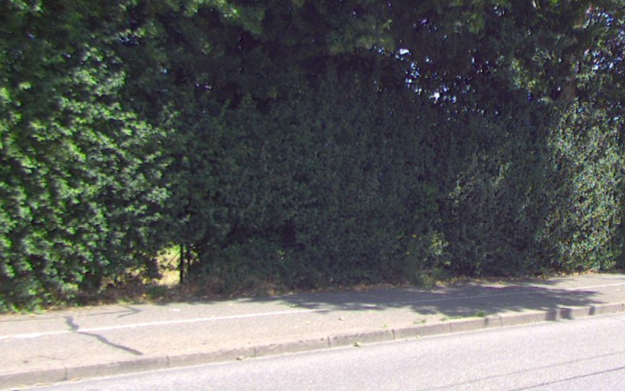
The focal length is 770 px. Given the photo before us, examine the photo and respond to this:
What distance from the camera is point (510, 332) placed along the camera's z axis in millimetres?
10062

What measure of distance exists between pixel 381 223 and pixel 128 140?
16.0 ft

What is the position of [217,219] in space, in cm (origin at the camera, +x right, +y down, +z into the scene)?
(-147, 38, 1257)

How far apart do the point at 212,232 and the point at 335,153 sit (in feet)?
8.45

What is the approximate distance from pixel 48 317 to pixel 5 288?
1.13m

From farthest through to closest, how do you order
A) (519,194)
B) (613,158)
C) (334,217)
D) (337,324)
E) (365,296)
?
1. (613,158)
2. (519,194)
3. (334,217)
4. (365,296)
5. (337,324)

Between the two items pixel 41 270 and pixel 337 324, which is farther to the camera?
pixel 41 270

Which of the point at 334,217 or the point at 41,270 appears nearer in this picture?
the point at 41,270

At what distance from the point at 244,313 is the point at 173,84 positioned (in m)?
4.12

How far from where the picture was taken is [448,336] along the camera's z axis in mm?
9754

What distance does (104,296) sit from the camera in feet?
38.4

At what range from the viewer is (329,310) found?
36.3 feet

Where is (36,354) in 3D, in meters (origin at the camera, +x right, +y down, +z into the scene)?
(-2.71, 1.54, 8.09)

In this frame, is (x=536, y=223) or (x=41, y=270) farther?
(x=536, y=223)

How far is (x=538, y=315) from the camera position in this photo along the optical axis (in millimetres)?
11377

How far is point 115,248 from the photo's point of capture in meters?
11.6

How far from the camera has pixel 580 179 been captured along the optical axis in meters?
16.8

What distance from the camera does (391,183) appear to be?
14.2 m

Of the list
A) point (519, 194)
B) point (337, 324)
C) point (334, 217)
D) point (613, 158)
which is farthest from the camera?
point (613, 158)

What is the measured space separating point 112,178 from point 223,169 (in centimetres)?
172

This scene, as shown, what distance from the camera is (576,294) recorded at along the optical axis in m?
13.1

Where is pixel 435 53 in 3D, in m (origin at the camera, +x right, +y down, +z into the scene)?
(2.41, -2.66, 14.88)

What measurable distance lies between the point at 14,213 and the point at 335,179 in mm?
5179
